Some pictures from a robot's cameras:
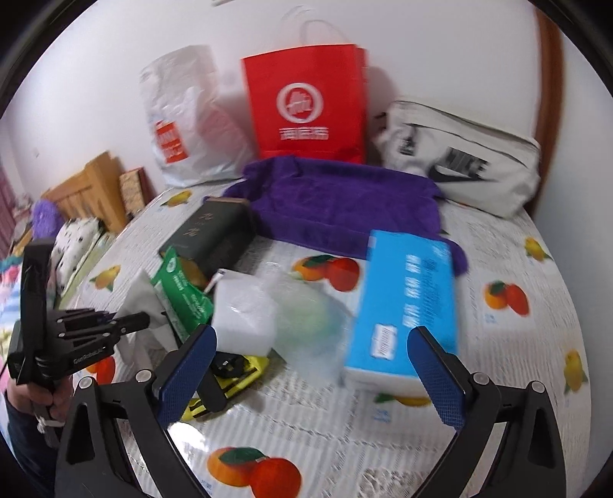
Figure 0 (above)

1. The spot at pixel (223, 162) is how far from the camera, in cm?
~45.6 cm
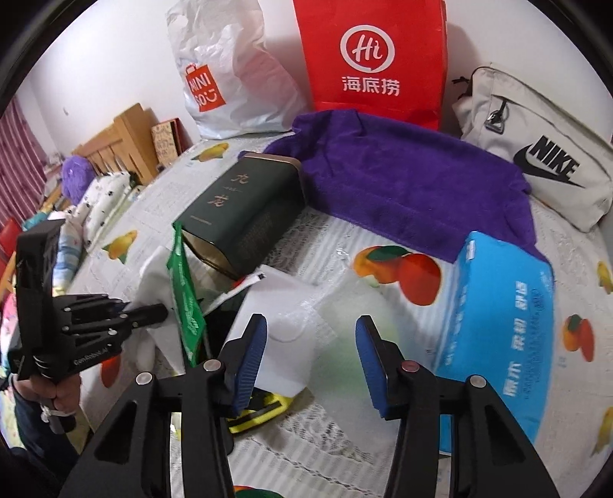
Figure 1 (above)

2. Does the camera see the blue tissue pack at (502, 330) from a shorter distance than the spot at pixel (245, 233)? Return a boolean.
true
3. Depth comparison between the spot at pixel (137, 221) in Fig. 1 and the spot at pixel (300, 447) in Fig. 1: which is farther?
the spot at pixel (137, 221) in Fig. 1
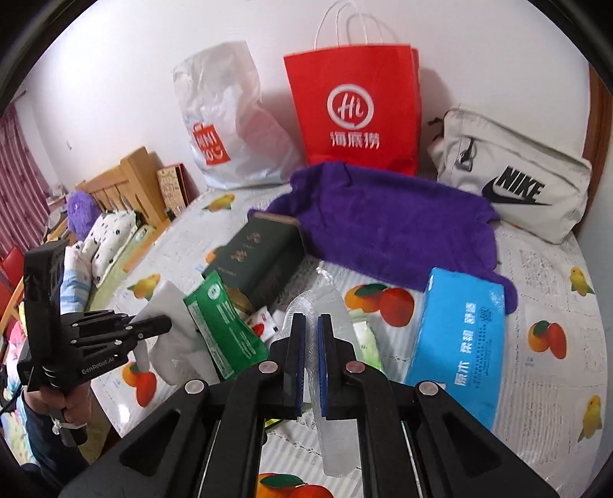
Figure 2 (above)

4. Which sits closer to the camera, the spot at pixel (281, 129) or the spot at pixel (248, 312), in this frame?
the spot at pixel (248, 312)
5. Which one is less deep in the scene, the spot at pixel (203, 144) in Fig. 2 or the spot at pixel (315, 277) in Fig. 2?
the spot at pixel (315, 277) in Fig. 2
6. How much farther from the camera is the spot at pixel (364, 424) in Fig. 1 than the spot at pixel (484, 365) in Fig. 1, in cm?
~3.6 cm
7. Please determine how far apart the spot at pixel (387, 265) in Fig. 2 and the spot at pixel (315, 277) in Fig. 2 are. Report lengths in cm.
~9.5 cm
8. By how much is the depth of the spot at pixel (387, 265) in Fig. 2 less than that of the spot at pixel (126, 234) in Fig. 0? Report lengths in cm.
12.9 cm
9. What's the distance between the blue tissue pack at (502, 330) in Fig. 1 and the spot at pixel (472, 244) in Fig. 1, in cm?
~6.9 cm
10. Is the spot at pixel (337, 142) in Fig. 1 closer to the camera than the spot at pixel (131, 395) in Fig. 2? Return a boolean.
false
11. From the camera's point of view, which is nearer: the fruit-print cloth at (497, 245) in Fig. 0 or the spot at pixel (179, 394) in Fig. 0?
the spot at pixel (179, 394) in Fig. 0
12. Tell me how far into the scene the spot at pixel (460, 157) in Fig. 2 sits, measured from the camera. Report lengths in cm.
~32.4 cm
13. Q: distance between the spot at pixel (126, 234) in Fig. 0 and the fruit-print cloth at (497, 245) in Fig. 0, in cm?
~71.8 cm
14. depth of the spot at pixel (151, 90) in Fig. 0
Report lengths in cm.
~29.9 cm
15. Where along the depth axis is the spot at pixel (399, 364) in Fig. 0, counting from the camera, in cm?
~14.6 cm
